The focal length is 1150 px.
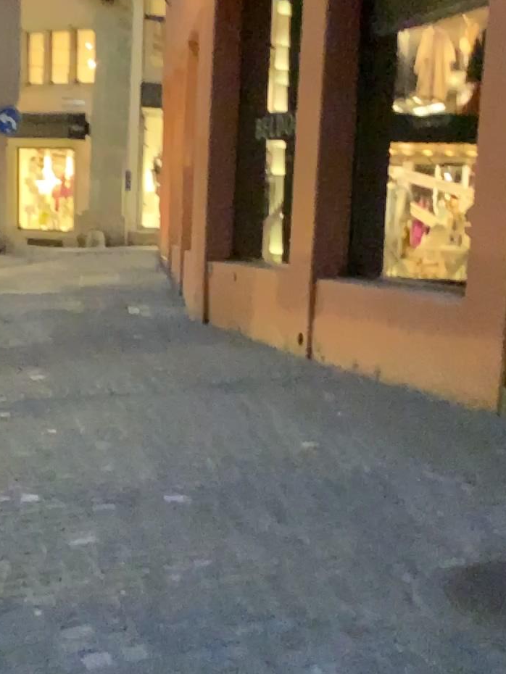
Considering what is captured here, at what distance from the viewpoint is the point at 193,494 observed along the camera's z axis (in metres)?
4.59

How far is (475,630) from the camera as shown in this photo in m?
3.18

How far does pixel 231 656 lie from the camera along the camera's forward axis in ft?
9.79

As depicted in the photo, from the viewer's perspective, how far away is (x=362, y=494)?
459 centimetres

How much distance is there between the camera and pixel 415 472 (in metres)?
4.96

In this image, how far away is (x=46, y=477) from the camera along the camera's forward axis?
4868mm

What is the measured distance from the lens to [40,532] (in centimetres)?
411

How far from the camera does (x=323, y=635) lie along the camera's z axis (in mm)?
3132
